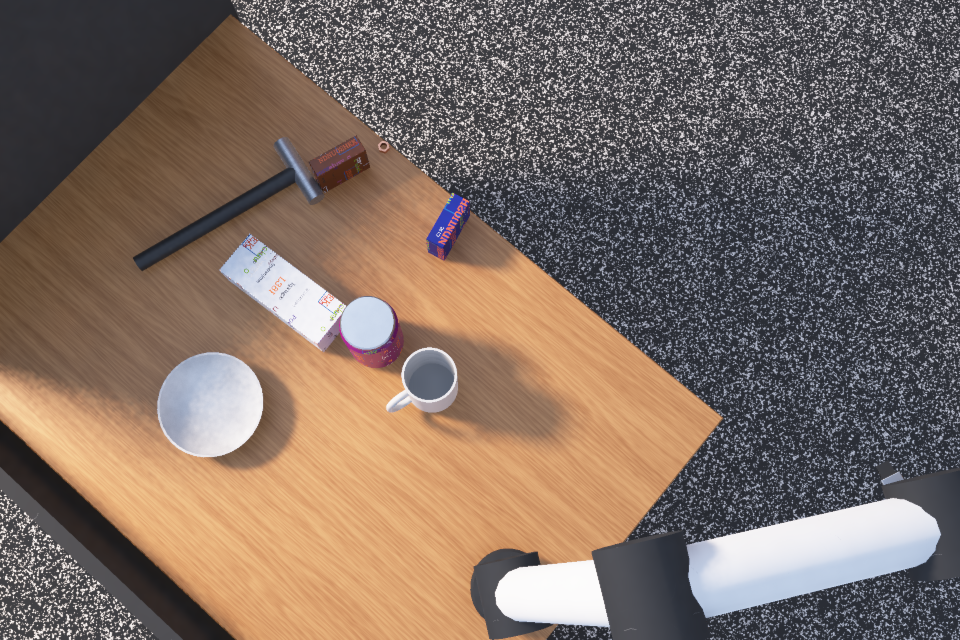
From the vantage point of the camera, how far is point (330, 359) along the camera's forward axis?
1463mm

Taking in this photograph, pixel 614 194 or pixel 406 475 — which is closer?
pixel 406 475

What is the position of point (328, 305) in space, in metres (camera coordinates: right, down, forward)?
(-0.218, -0.021, 1.416)

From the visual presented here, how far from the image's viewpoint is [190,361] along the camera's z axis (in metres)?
1.43

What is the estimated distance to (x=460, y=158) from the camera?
2.42 m

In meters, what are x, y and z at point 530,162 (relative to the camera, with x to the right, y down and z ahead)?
(0.124, -0.386, 2.415)

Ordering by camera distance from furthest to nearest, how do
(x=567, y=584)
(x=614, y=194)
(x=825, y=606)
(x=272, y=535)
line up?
1. (x=614, y=194)
2. (x=825, y=606)
3. (x=272, y=535)
4. (x=567, y=584)

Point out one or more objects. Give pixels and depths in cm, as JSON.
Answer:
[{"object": "mug", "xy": [427, 382], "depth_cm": 145.3}]

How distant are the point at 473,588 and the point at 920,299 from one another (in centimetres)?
150.9

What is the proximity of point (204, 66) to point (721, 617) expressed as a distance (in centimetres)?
157.1

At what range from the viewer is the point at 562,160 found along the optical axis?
2.42 metres

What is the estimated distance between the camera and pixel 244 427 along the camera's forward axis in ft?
4.68

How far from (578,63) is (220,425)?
57.06 inches

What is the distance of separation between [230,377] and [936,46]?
2001mm

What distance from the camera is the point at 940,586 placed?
2.21 metres

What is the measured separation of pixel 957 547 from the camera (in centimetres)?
86.7

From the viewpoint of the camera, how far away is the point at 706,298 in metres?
2.35
